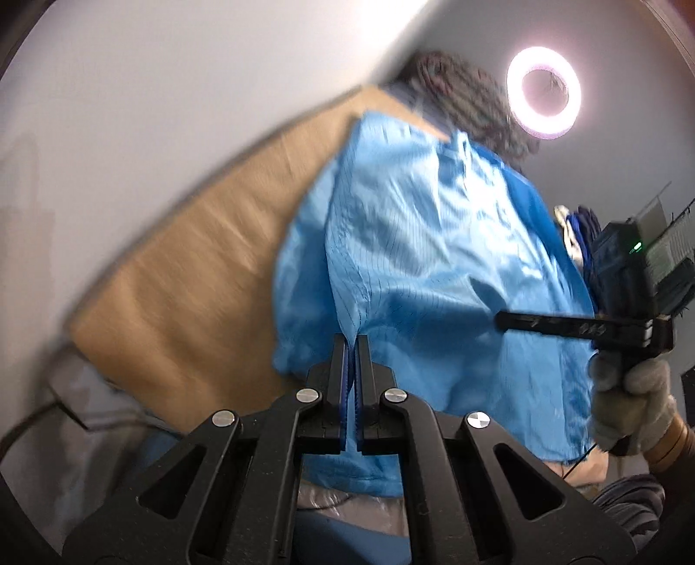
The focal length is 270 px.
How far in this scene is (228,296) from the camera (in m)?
0.153

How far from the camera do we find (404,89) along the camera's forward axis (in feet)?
2.936

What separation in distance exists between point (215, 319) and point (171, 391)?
5.0 cm

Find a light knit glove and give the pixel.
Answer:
(630,404)

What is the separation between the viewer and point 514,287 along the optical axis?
0.355 meters

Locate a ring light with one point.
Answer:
[544,94]

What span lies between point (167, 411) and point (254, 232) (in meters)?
0.132

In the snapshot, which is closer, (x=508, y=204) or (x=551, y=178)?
(x=508, y=204)

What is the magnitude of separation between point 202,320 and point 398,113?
57.8cm

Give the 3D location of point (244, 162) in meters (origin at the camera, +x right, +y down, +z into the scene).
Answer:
(-0.092, -0.102, 0.210)

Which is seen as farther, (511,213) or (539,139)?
(539,139)

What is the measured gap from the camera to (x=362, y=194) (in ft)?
0.753

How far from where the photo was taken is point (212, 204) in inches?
6.89

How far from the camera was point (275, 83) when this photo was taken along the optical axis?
196mm

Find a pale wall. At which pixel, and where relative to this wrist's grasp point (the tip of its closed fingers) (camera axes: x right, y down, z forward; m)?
[152, 109], offset (-0.104, -0.125, -0.037)

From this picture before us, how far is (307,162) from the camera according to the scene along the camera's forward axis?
9.99 inches

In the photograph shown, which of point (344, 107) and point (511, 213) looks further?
point (511, 213)

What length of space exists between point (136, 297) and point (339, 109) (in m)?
0.382

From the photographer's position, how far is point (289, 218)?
0.205 metres

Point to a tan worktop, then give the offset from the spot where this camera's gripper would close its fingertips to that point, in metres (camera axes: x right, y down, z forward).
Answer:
(187,278), offset (-0.097, -0.034, 0.012)

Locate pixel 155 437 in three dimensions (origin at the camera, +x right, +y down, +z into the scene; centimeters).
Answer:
(-10.0, 8.4, 9.4)
